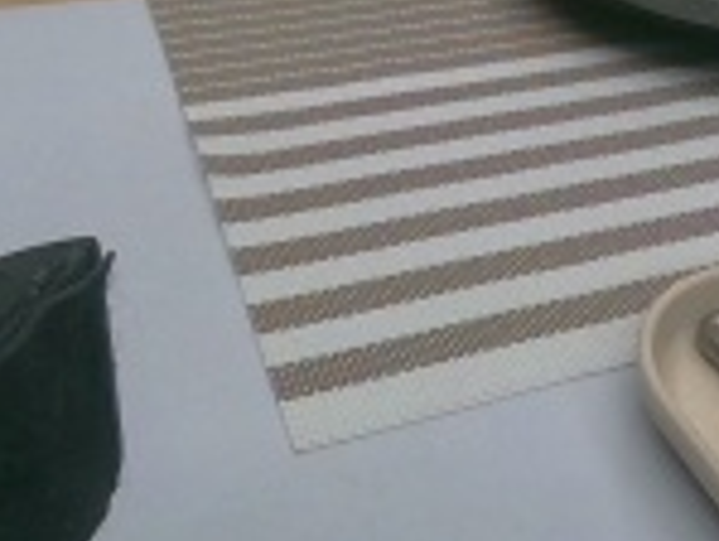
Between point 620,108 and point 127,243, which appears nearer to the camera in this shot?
point 127,243

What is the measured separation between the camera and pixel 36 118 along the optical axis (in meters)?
0.322

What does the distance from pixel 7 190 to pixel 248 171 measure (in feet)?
0.207

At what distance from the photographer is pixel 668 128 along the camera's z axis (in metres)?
0.309

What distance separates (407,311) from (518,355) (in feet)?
0.094

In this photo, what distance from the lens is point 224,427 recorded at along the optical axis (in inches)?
8.47

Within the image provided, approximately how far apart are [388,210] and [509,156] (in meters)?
0.044

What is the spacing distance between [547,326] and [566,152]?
80mm

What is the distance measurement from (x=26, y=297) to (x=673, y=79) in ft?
0.950

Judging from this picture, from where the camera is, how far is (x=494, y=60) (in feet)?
1.144

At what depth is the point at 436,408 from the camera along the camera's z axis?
21.6cm

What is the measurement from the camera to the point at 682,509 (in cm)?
19.3

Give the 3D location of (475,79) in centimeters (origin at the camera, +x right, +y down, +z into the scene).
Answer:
(3.8, -6.3, 33.7)

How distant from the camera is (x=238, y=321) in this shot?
24.1 centimetres

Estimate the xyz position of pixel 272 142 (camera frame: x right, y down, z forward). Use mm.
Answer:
(-24, -37, 306)

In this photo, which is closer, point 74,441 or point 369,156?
point 74,441

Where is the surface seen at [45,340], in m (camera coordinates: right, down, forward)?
(-0.024, 0.005, 0.083)

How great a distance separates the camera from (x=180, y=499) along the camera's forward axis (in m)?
0.200

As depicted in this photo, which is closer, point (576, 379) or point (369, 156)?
point (576, 379)

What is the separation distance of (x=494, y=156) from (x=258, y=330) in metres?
0.096

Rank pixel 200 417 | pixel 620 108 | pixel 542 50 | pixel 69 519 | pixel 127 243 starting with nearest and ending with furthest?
pixel 69 519
pixel 200 417
pixel 127 243
pixel 620 108
pixel 542 50

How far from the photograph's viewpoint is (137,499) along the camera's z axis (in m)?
0.201

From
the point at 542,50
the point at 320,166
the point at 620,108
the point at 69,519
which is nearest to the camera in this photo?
the point at 69,519
